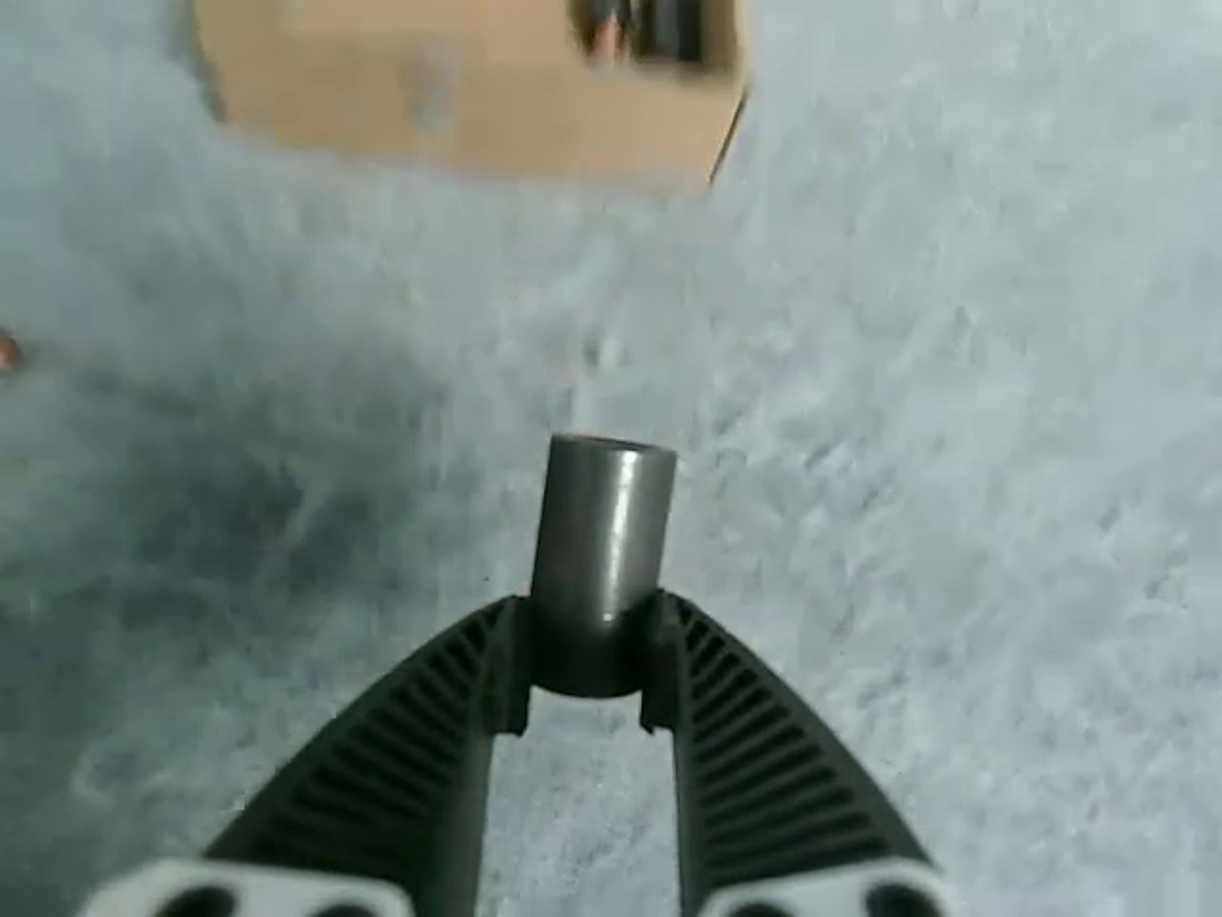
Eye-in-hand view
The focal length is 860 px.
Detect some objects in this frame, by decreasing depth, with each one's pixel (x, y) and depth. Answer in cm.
brown cardboard box: [489, 86]; 23.9 cm
small copper object: [10, 350]; 21.9 cm

